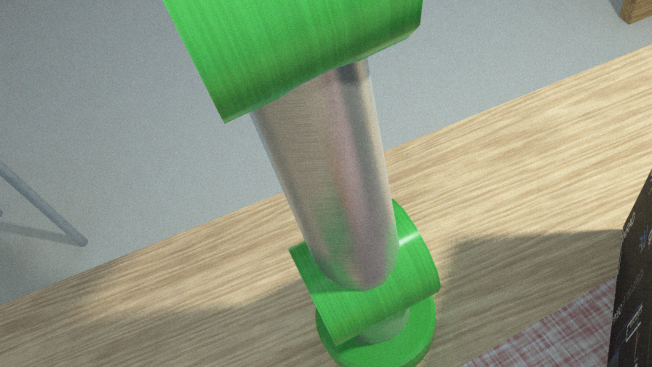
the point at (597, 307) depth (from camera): 53.9 cm.
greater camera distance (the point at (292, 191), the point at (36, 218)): The point at (36, 218).
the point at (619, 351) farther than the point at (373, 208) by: 11.0 cm.
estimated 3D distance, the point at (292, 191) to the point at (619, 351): 33.8 cm.
